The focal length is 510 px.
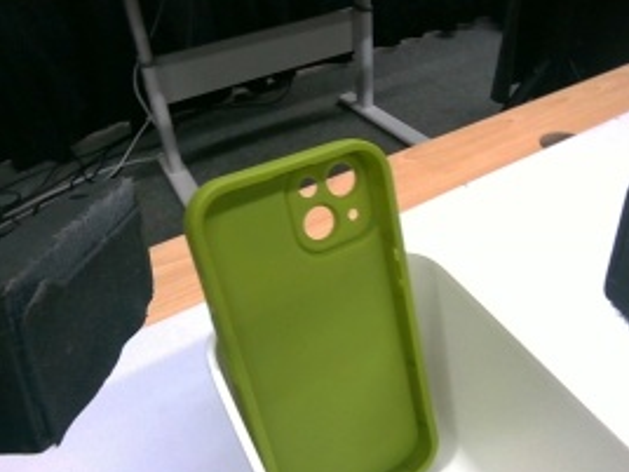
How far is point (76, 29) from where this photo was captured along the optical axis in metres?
1.694

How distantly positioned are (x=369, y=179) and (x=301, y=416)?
0.096 metres

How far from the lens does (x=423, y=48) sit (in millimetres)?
2418

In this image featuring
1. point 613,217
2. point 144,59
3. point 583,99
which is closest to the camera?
point 613,217

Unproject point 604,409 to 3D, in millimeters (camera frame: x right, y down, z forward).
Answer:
(145, 87, 248)

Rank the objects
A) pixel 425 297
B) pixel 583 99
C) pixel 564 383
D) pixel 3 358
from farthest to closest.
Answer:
pixel 583 99 > pixel 425 297 > pixel 564 383 > pixel 3 358

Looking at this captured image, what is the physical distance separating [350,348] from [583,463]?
0.089m

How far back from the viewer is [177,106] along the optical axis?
2024mm

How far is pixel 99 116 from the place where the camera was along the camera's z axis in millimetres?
1897

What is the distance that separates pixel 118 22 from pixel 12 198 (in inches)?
27.02

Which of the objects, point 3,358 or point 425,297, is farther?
point 425,297

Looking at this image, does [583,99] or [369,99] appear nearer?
[583,99]

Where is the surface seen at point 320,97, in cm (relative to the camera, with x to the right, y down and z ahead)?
(2.8, -57.4, 209.9)

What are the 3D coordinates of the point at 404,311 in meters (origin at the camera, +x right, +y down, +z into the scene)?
(0.037, 0.030, 0.206)

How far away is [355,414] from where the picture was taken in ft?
0.695

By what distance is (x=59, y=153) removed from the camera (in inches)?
73.50

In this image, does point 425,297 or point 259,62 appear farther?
point 259,62

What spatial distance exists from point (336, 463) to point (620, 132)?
0.414 meters

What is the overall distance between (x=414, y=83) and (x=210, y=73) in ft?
2.912

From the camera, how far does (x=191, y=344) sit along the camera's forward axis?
304 mm

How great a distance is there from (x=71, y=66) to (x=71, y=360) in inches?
76.44

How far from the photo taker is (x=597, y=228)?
0.354 metres

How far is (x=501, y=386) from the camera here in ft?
0.617
